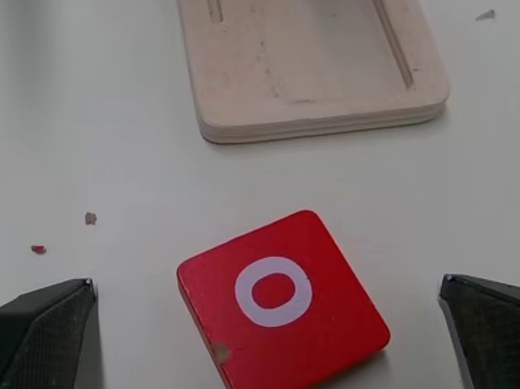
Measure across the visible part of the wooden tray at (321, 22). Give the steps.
Actual size: about 6.4 cm
Opposite edges: (184, 38), (421, 11)
Apparent size = sqrt((421 - 184)^2 + (38 - 11)^2) = 239 px
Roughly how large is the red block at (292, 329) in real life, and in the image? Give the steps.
Actual size: about 3.2 cm
Opposite edges: (245, 234), (319, 383)
Apparent size = sqrt((319 - 245)^2 + (383 - 234)^2) = 166 px
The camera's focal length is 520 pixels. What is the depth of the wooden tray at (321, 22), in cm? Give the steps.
Depth = focal length * actual size / apparent size = 520 * 6.4 / 239 = 13.9 cm
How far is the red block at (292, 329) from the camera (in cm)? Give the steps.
Depth = focal length * actual size / apparent size = 520 * 3.2 / 166 = 10.0 cm
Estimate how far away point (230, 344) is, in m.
0.096
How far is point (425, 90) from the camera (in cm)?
12.8
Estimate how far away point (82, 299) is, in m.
0.098
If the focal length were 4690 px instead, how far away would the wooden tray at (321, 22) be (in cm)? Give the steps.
Depth = focal length * actual size / apparent size = 4690 * 6.4 / 239 = 125.6 cm
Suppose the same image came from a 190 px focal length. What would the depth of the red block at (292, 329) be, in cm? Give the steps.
Depth = focal length * actual size / apparent size = 190 * 3.2 / 166 = 3.7 cm
